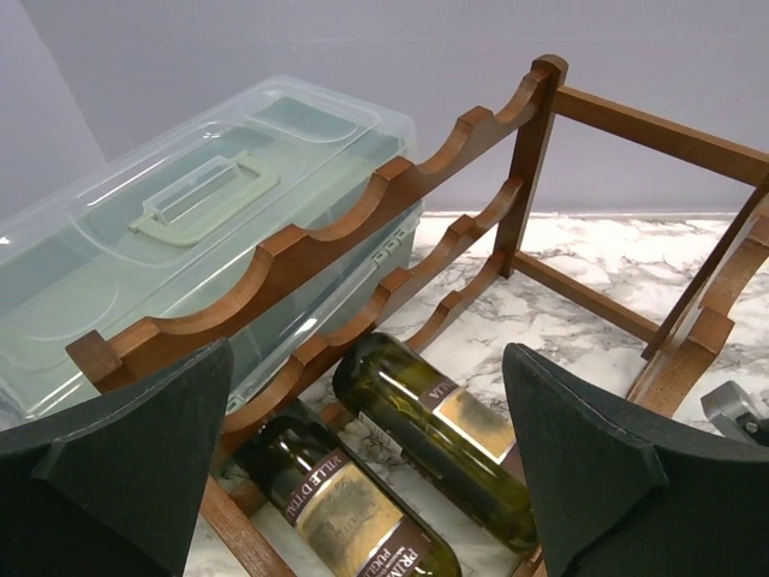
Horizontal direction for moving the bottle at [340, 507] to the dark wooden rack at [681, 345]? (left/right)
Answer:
Right
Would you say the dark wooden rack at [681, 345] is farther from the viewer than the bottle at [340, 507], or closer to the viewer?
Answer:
Closer
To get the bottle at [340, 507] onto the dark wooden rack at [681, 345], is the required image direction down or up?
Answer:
Up
